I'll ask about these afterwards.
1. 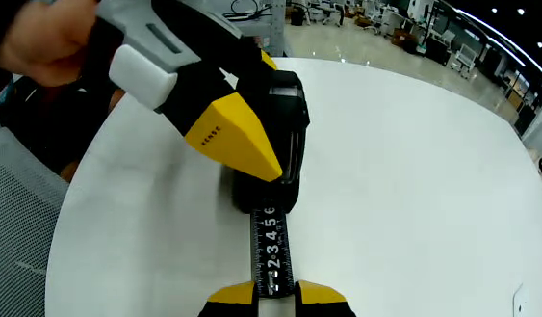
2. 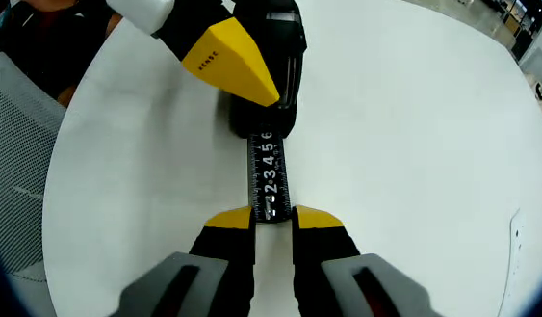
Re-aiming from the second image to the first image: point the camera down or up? up
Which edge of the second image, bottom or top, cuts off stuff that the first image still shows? top
